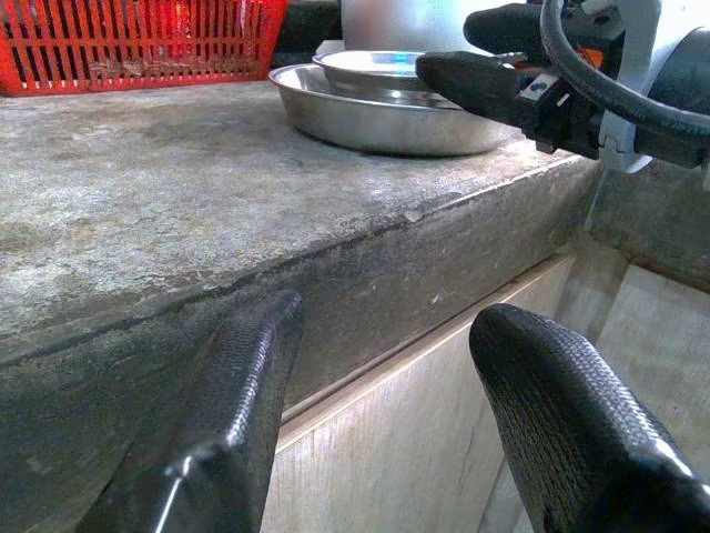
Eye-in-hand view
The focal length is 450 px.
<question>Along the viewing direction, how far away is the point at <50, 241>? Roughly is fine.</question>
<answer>160 millimeters</answer>
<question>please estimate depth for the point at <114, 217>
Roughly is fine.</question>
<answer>181 millimeters</answer>
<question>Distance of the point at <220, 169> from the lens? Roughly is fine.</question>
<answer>238 millimeters</answer>
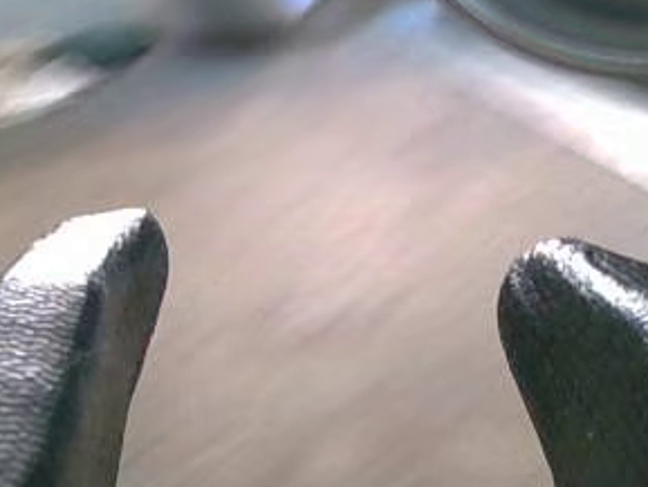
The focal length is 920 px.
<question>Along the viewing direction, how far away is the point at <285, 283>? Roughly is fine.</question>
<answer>281 millimeters</answer>
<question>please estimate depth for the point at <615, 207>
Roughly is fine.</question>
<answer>281 millimeters</answer>
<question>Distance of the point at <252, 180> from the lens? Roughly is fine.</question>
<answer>365 millimeters</answer>
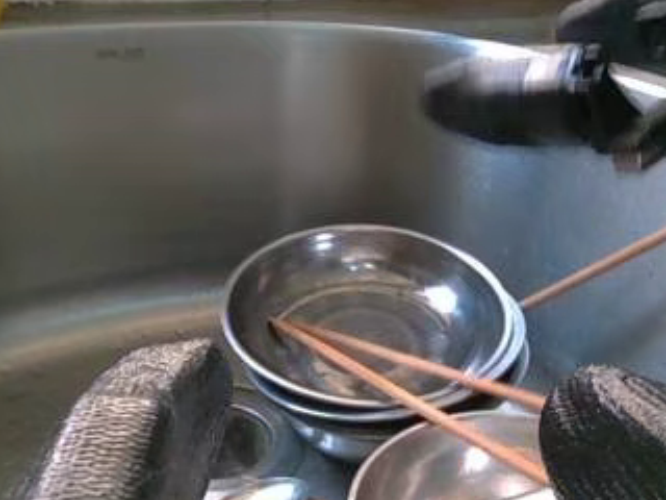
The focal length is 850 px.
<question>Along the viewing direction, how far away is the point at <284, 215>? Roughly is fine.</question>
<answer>609 millimeters</answer>
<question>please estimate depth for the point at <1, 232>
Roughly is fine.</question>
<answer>525 millimeters</answer>
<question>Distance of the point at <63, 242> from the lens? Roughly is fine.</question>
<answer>553 millimeters</answer>
